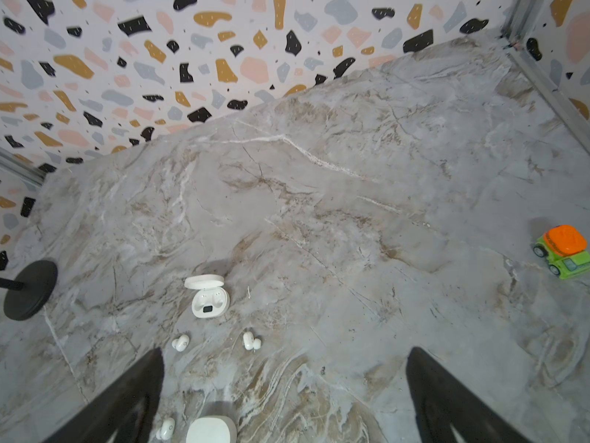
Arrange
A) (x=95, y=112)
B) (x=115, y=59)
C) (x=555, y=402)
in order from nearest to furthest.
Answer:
(x=555, y=402), (x=115, y=59), (x=95, y=112)

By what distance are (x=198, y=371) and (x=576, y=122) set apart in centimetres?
62.8

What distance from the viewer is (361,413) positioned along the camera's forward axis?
28.6cm

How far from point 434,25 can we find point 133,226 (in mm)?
705

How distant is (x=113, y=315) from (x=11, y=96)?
1.664 feet

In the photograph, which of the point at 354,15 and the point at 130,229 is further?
the point at 130,229

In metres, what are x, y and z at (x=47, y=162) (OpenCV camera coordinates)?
(-0.699, -0.156, 0.667)

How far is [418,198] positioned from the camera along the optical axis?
37.5cm

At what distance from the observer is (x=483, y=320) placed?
29.5cm

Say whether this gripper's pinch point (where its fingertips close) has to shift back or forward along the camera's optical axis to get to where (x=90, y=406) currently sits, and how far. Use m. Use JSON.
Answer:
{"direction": "back", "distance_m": 0.030}

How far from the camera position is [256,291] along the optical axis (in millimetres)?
378

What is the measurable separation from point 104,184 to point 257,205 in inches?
16.86

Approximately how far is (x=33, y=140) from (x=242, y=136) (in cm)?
55.8

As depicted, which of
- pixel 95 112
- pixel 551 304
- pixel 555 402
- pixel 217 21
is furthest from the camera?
pixel 95 112

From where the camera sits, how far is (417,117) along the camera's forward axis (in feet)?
1.43

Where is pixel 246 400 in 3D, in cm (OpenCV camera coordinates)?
(-6.4, 21.6, 32.0)

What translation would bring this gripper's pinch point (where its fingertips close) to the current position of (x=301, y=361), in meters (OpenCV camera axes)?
(0.012, 0.120, 0.229)

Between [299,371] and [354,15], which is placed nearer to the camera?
[299,371]

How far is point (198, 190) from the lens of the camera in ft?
1.64

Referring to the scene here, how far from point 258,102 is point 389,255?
0.45 m

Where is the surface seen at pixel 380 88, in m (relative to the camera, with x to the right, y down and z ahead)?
(0.164, -0.242, 0.486)

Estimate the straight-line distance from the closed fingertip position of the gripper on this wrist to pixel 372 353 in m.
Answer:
0.26

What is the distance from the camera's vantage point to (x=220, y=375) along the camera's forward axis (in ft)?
1.12

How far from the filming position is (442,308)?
31.0 cm

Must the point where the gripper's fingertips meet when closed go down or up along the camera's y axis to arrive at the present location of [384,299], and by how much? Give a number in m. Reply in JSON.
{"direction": "down", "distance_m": 0.046}

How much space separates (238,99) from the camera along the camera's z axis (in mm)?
574

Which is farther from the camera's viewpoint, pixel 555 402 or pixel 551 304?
pixel 551 304
